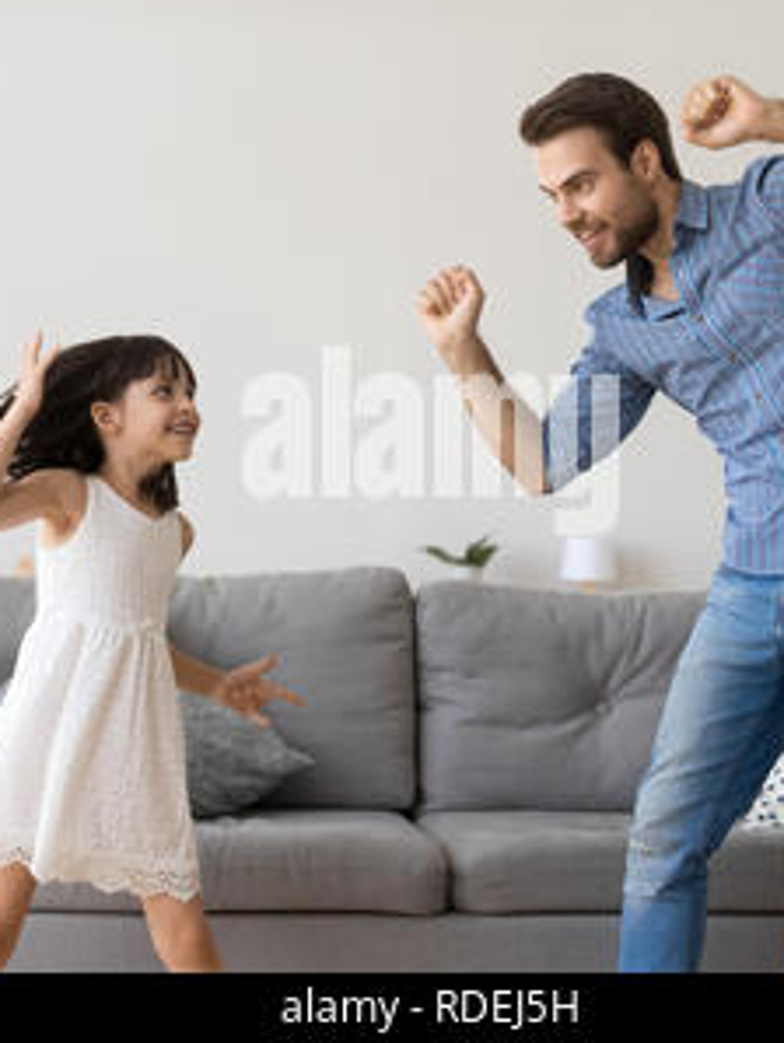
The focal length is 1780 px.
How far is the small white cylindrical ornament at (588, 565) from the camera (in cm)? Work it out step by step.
Edges: (560, 562), (618, 562)
Actual span ≈ 18.1 cm
Span in the image = 618 − 560 = 58 px
Distance = focal length × actual span ÷ span in the image = 1780 × 18.1 ÷ 58 = 555.5 cm
